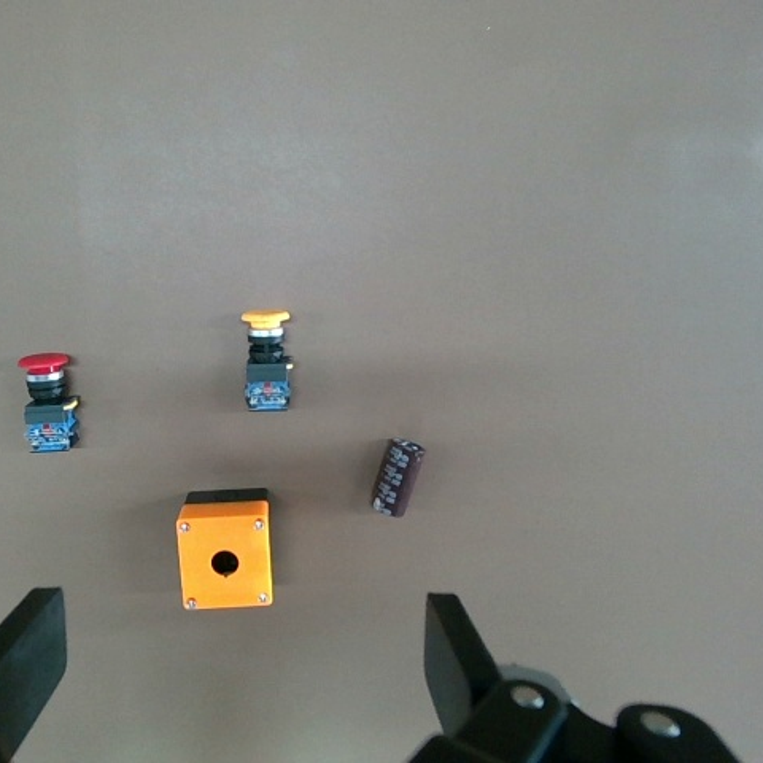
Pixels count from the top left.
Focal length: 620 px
> In the hand cam, gripper up or down to aim squarely at the orange button at (267, 361)?
A. down B. up
B
> Estimate depth: the capacitor.
A. 28.4 centimetres B. 51.1 centimetres C. 91.9 centimetres D. 15.8 centimetres
B
> Compute the distance from the fingertips to the orange box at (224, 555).
A. 7.5 centimetres B. 35.2 centimetres C. 3.5 centimetres D. 16.3 centimetres
B
> Are my finger tips less than 30 centimetres off from the red button at (46, 401)?
A. Yes B. No
B
